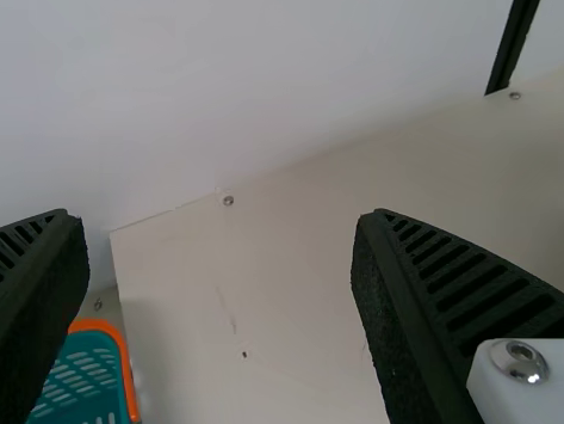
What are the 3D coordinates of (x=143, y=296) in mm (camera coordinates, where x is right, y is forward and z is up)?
(-176, 588, -107)

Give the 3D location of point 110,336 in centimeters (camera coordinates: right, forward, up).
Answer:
(-19.0, 51.3, -13.7)

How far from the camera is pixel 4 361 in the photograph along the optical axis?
76 mm

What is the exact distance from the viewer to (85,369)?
59.9cm

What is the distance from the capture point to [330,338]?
536 millimetres

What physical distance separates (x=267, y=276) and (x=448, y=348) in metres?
0.511

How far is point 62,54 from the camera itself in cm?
41.2

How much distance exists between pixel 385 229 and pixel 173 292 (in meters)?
0.512

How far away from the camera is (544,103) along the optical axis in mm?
672

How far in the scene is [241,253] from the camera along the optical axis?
23.73 inches

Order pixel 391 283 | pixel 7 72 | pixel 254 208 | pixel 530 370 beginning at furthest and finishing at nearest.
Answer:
pixel 254 208 → pixel 7 72 → pixel 391 283 → pixel 530 370

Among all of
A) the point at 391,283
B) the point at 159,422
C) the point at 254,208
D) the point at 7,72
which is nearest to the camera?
the point at 391,283

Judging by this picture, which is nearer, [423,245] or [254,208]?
[423,245]

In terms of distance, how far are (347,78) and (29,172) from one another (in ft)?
1.281

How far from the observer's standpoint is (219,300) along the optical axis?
574mm

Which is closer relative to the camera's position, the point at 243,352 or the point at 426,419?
the point at 426,419

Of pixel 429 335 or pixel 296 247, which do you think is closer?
pixel 429 335

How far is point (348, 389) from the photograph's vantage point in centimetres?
50.7

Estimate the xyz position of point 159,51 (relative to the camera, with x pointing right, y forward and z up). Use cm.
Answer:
(-12.2, 44.5, 15.8)

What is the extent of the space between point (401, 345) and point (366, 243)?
0.098 ft

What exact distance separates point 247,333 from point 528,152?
43.7 centimetres

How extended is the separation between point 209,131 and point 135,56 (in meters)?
0.140

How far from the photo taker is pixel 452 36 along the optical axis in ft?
1.868
